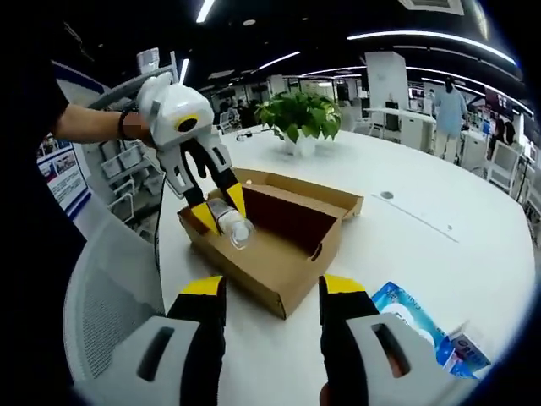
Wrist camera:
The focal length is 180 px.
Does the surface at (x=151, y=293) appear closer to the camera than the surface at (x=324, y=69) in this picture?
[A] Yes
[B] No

A

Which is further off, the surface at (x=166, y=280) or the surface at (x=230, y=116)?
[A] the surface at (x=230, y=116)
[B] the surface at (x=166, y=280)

A

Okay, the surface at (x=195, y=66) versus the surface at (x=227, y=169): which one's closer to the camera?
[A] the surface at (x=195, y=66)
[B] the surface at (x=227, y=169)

B

